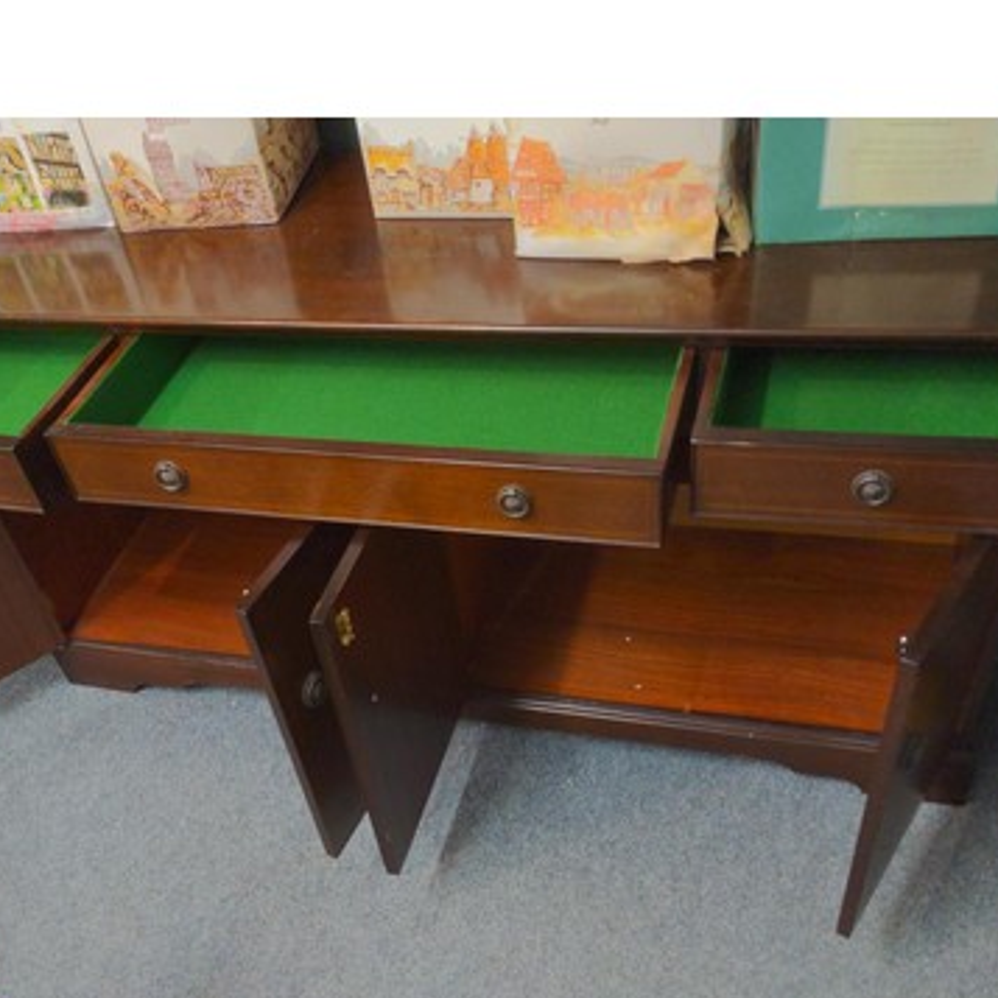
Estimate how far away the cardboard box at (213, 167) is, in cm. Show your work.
Endpoints: (89, 151), (318, 148)
Actual size ~ 24.4 cm
Size in the image = sqrt((318 - 89)**2 + (151 - 148)**2) = 229 px
Focal length ~ 1140 px
Depth = focal length * actual size / size in the image = 1140 * 24.4 / 229 = 121.5 cm
